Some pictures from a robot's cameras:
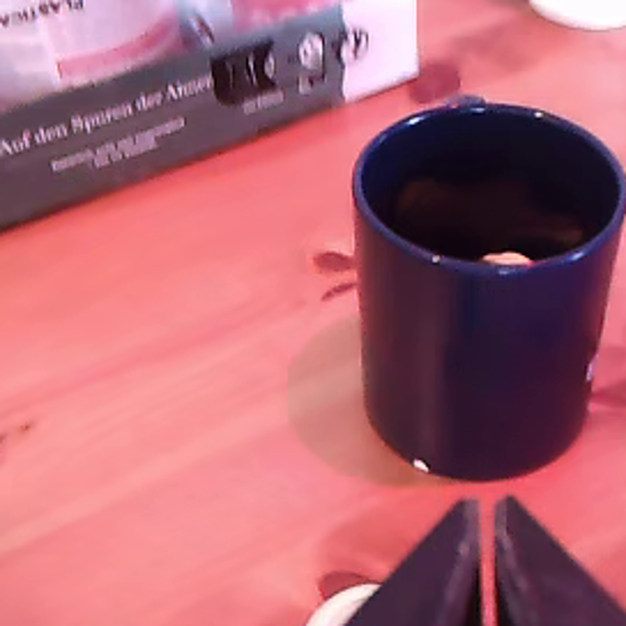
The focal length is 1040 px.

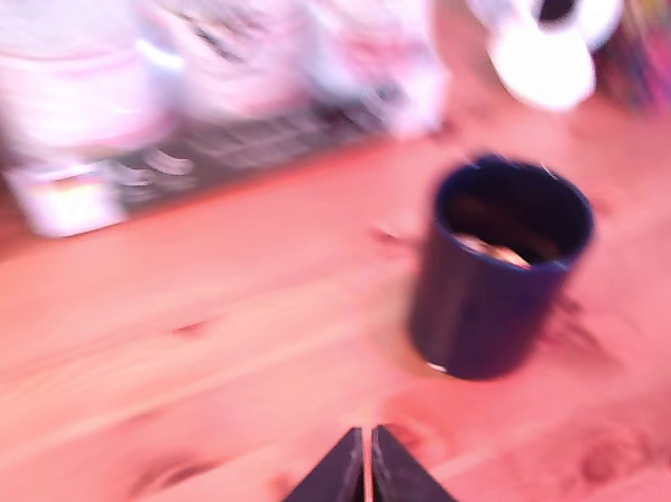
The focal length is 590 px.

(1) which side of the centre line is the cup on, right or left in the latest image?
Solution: right
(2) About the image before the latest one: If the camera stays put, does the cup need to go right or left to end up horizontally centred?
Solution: left
